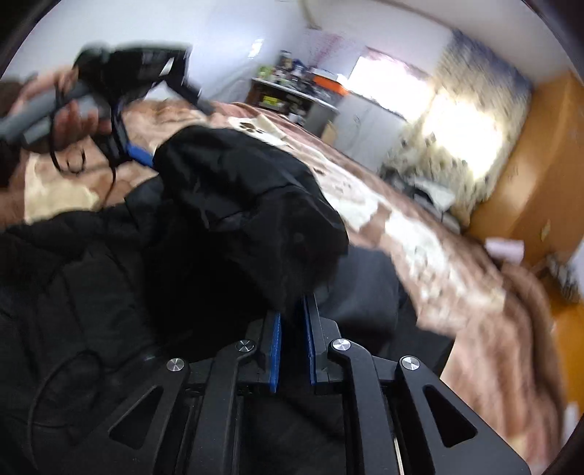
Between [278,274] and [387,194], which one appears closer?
[278,274]

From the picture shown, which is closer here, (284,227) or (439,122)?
(284,227)

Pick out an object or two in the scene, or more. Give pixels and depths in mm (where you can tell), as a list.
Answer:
- curtain (474, 120)
- bright window (383, 76)
- blanket (420, 234): 713 mm
- jacket (238, 204): 117 mm
- cluttered shelf (292, 88): 1619 mm

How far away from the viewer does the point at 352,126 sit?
175.0 centimetres

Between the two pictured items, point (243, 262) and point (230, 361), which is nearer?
point (230, 361)

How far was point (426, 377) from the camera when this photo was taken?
54 mm

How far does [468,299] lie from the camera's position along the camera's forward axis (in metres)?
0.508

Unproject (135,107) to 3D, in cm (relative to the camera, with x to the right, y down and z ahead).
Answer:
(-53.5, -47.5, 52.1)

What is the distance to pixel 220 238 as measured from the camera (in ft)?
0.369

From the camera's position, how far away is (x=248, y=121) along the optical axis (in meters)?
0.898

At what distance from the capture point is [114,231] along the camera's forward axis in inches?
8.81

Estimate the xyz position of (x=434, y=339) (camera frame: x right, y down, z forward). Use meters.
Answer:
(0.182, 0.119, 0.223)

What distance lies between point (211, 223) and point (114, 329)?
0.487 ft

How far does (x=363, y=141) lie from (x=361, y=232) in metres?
1.582

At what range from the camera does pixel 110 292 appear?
0.546ft

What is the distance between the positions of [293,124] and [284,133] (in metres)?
0.318

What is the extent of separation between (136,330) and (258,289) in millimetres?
147

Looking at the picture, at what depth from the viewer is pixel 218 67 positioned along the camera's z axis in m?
1.270
